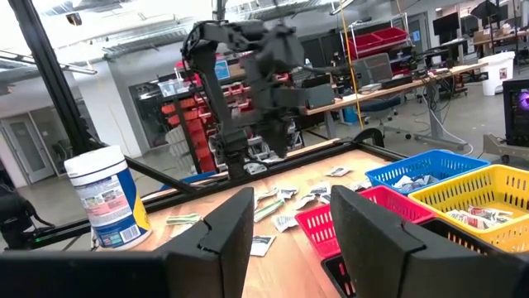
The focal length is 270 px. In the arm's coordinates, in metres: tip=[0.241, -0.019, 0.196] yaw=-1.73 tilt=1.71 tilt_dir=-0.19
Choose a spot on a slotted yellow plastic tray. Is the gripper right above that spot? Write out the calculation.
Slotted yellow plastic tray: pixel (493, 187)
Going straight down, the gripper lands: below the picture
Gap right in the picture ≈ 0.285 m
Gap up in the picture ≈ 0.268 m
Picture right, in the arm's axes = (cos(yaw), sin(yaw)) = (cos(-1.73), sin(-1.73)) = (-0.159, -0.987)
Picture up, in the arm's axes = (-sin(yaw), cos(yaw)) = (0.987, -0.159)
Move = gap right * picture right + gap up * picture up = 0.285 * (-0.159, -0.987) + 0.268 * (0.987, -0.159) = (0.219, -0.324) m
Goal = tip + move = (0.241, -0.019) + (0.219, -0.324) = (0.460, -0.343) m
Distance to move = sqrt(0.219^2 + (-0.324)^2) = 0.391 m
Lined up (within 0.02 m)? 0.391 >= 0.02, so no
